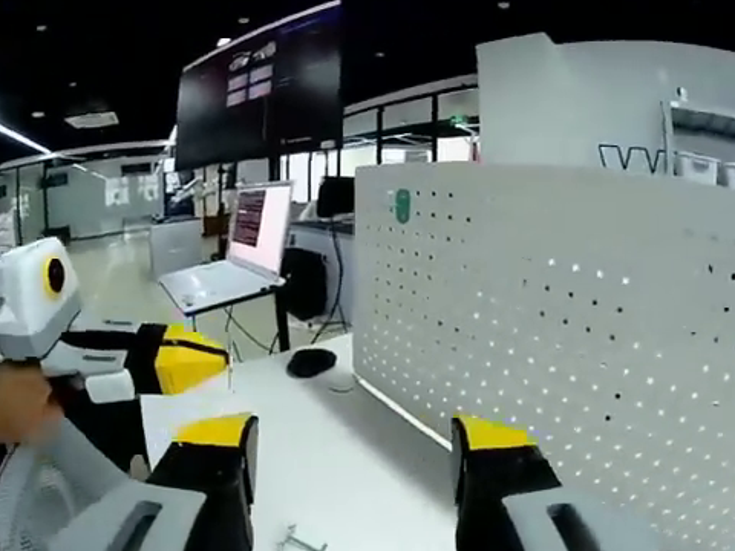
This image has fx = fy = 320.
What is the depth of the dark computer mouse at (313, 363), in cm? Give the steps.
True size ≈ 8.9 cm
Edge pixels: (288, 363), (334, 363)
Apparent size = 334 - 288 = 46 px
Distance from the camera = focal length × true size / apparent size = 320 × 8.9 / 46 = 61.9 cm
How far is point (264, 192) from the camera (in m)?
0.855
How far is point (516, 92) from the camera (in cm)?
230.8
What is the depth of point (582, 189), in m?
0.219
